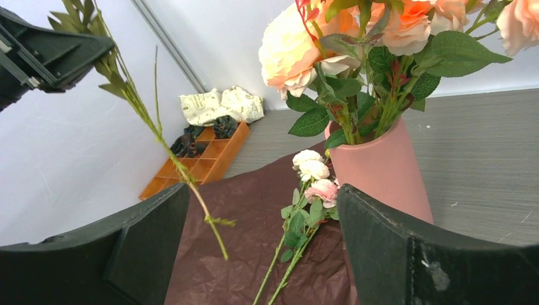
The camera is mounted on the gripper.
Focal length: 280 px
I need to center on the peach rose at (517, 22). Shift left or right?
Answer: right
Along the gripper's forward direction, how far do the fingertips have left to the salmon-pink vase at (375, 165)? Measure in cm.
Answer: 10.3cm
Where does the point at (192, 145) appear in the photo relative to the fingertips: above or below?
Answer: above
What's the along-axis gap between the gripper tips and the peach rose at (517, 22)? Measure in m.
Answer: 0.061m
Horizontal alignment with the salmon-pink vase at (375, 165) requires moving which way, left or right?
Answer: right
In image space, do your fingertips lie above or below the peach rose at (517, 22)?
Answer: below
